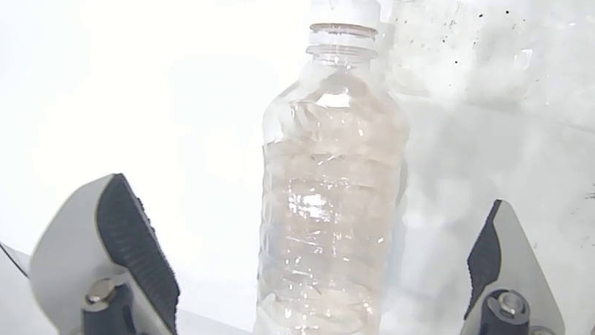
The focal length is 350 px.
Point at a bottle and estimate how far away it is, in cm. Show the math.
Pixel: (335, 130)
Edges: (263, 189), (397, 195)
Apparent size = sqrt((397 - 263)^2 + (195 - 189)^2) = 134 px
Actual size: about 5.8 cm
Distance = focal length * actual size / apparent size = 350 * 5.8 / 134 = 15.1 cm
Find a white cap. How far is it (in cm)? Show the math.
Pixel: (347, 6)
Edges: (311, 5), (379, 11)
Apparent size = sqrt((379 - 311)^2 + (11 - 5)^2) = 68 px
Actual size: about 2.8 cm
Distance = focal length * actual size / apparent size = 350 * 2.8 / 68 = 14.4 cm
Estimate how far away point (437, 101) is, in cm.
17.9
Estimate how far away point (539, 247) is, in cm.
18.7
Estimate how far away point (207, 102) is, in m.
0.207
